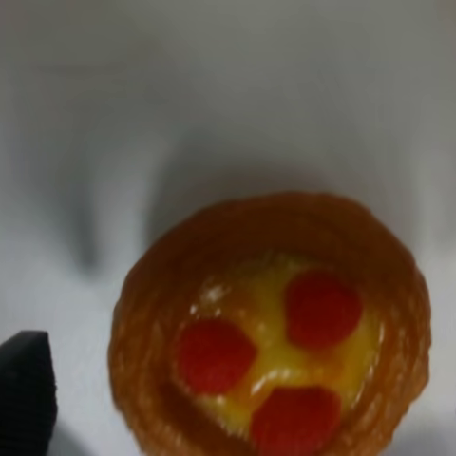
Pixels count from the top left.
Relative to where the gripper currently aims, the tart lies 0.0 cm right and 1.1 cm up.
